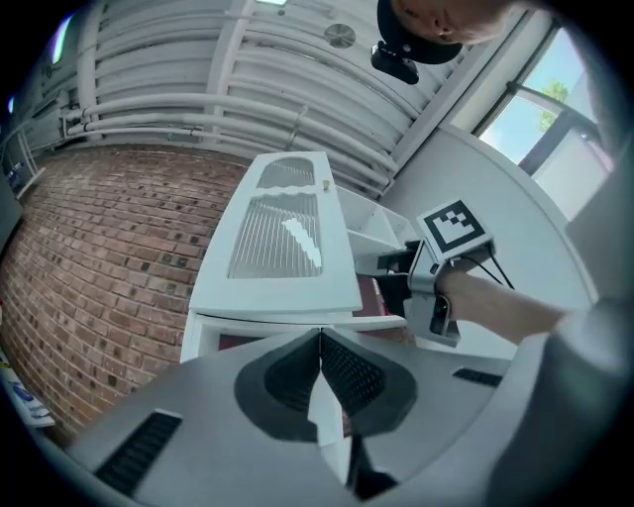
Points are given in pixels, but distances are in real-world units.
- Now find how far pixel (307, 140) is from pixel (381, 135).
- It's about 85.5cm.
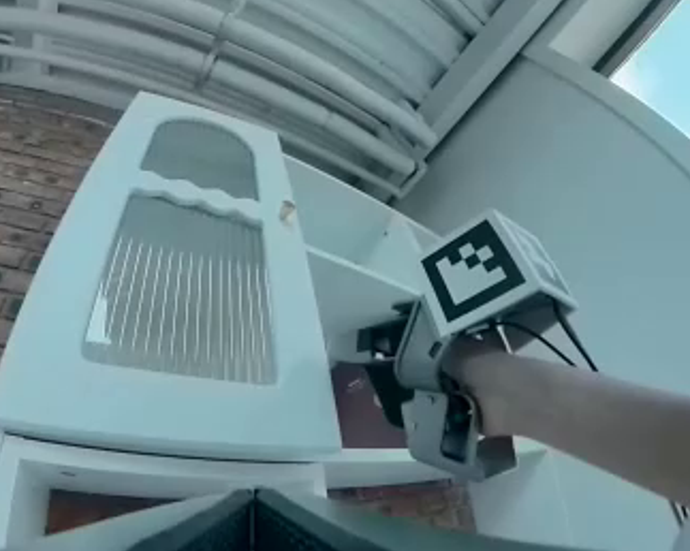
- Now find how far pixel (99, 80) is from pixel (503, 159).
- It's about 167.0cm.
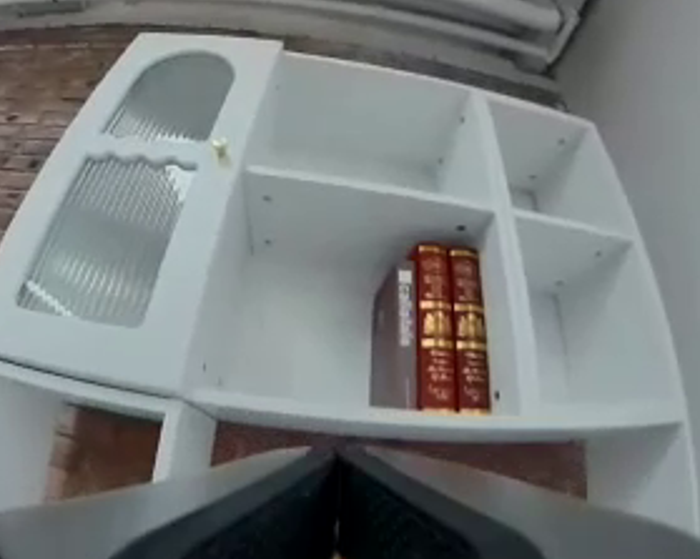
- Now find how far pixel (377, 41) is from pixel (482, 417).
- It's about 134.0cm.
